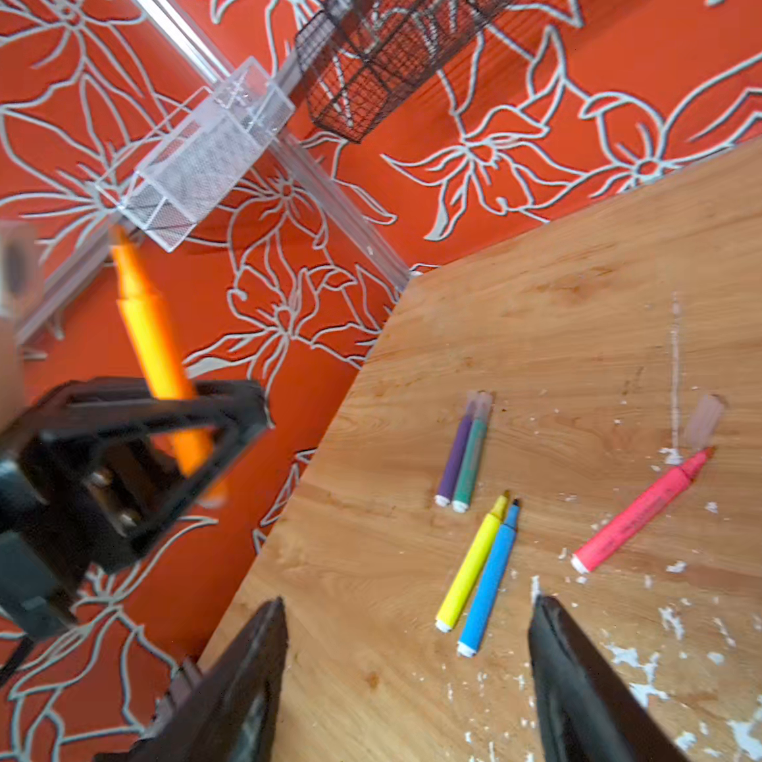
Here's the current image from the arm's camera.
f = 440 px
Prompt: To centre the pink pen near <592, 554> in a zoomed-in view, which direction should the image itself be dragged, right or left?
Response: left

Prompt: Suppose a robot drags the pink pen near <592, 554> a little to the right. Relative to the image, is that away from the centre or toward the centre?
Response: away from the centre

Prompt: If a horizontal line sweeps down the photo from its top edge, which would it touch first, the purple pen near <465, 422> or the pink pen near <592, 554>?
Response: the purple pen

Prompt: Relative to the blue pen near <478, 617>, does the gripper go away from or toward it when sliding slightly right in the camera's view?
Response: toward

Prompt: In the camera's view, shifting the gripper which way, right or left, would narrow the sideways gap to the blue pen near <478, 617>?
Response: right

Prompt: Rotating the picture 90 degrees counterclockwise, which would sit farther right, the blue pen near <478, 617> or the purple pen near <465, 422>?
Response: the blue pen

